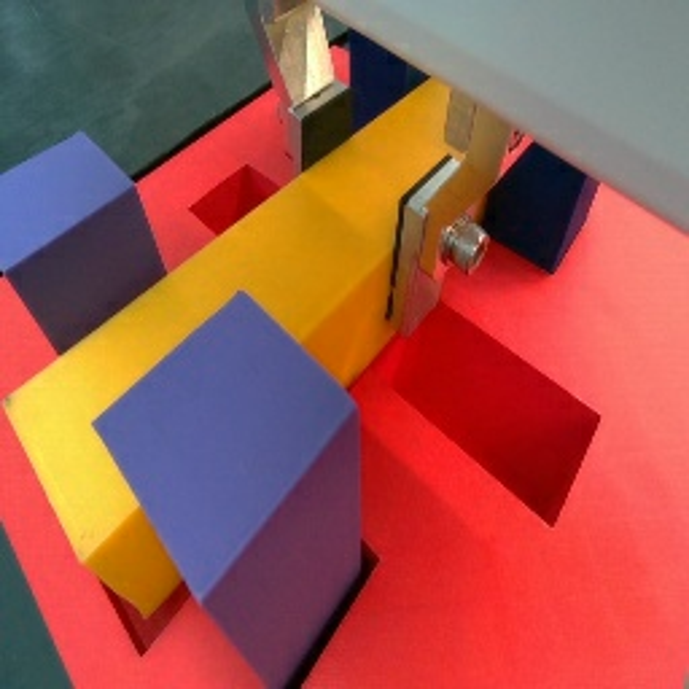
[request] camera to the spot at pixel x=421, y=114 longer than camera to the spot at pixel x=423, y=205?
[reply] Yes
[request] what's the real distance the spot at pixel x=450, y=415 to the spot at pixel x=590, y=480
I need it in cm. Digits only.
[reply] 6.3
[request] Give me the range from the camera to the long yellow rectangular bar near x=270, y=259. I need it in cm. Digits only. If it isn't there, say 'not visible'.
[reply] 11.5
